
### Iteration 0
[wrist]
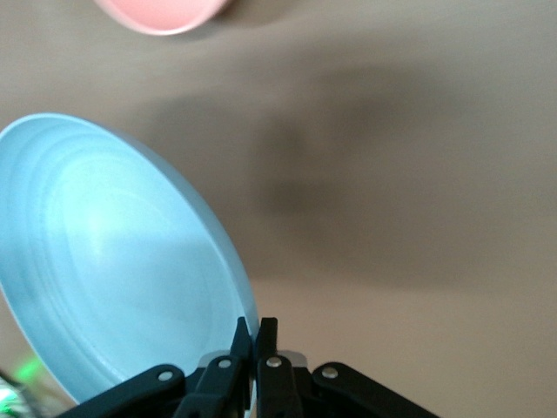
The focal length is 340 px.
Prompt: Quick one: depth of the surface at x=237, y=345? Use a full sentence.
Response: The camera is separated from the surface at x=237, y=345 by 13.2 centimetres.


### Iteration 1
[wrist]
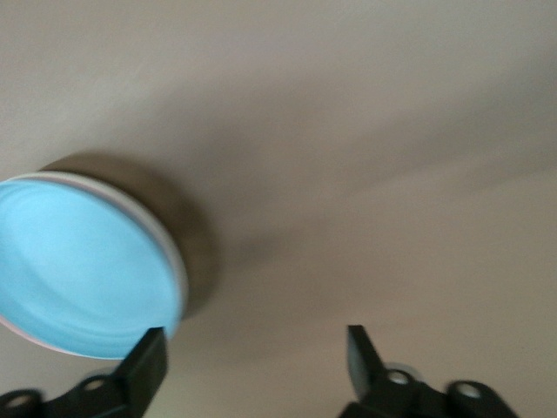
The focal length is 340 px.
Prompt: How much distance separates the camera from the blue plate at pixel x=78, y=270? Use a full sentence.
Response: The range from the camera to the blue plate at pixel x=78, y=270 is 29.7 centimetres.

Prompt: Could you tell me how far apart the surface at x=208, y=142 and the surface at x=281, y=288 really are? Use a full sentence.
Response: The estimated distance from the surface at x=281, y=288 to the surface at x=208, y=142 is 14.4 centimetres.

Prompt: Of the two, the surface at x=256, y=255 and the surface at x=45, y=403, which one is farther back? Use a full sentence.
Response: Looking at the surface at x=256, y=255 and the surface at x=45, y=403, the one further back is the surface at x=256, y=255.

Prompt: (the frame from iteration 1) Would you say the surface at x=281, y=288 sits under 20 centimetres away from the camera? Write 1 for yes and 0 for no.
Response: 0

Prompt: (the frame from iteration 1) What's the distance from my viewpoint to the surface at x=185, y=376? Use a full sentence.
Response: The surface at x=185, y=376 appears at a camera distance of 36.5 centimetres.

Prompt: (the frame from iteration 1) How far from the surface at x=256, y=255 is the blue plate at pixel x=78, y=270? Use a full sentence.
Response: A straight line from the blue plate at pixel x=78, y=270 to the surface at x=256, y=255 would be 15.8 centimetres long.

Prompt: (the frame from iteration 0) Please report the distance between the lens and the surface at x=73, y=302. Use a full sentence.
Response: Measured from the camera, the surface at x=73, y=302 is 21.9 centimetres away.

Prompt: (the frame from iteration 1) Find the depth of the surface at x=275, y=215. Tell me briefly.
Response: The depth of the surface at x=275, y=215 is 27.9 centimetres.

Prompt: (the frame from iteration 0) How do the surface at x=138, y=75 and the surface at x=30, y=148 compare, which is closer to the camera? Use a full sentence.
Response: Of the surface at x=30, y=148 and the surface at x=138, y=75, the one nearer the lens is the surface at x=30, y=148.

